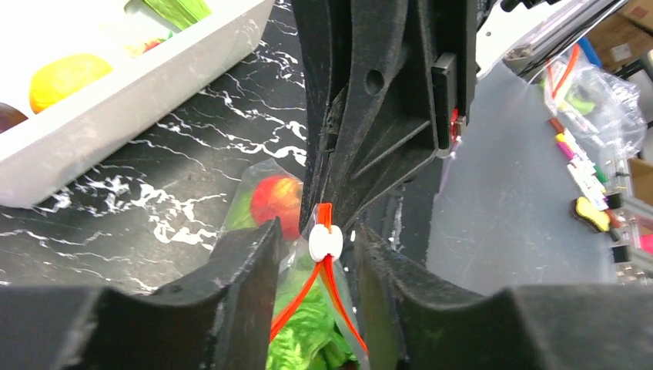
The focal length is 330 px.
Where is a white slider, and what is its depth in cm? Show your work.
Position in the image: (325, 242)
Edge pixels: (325, 226), (325, 257)
Apparent size = 257 - 226 = 31 px
Physical size ≈ 1.3 cm
Depth = focal length * physical size / apparent size = 330 * 1.3 / 31 = 13.8 cm
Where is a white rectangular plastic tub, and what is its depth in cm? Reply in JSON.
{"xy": [55, 146], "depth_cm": 27.9}
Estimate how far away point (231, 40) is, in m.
0.390
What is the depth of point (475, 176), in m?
0.556
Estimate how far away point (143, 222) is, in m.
0.372
